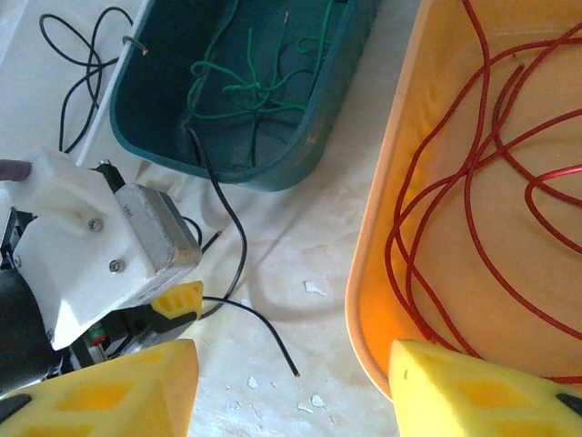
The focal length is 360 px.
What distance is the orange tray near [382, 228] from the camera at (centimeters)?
It's about 18.8cm away.
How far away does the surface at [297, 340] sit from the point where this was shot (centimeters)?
24.2cm, roughly.
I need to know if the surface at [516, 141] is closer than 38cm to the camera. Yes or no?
Yes
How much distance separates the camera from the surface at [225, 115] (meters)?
That's 0.294m.
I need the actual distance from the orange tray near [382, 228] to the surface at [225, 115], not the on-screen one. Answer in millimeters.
173mm
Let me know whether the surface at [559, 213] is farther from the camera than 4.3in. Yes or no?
Yes
